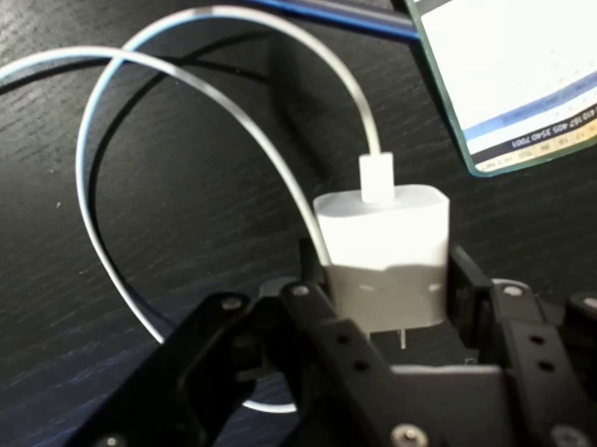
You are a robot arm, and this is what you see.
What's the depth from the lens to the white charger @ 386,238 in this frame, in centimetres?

about 15.1 cm

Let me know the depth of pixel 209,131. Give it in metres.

about 0.205 m

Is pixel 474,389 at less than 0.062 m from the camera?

no

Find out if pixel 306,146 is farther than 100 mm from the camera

yes

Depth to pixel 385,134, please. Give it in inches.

about 8.2 in

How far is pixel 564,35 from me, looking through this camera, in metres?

about 0.195 m

